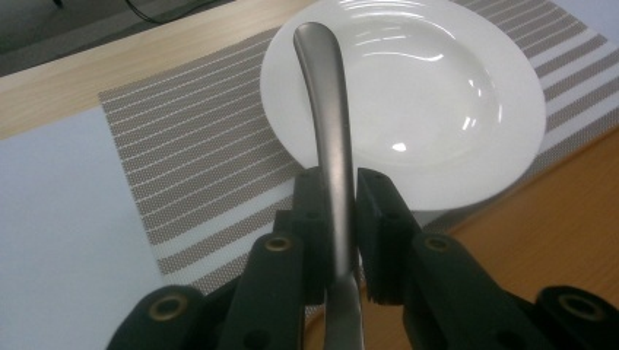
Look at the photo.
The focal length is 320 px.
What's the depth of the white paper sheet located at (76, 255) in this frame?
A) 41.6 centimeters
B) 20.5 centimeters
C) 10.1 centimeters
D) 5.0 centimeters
B)

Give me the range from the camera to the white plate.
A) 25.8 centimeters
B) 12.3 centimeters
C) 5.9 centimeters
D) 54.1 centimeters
A)

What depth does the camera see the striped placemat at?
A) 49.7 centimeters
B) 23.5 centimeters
B)

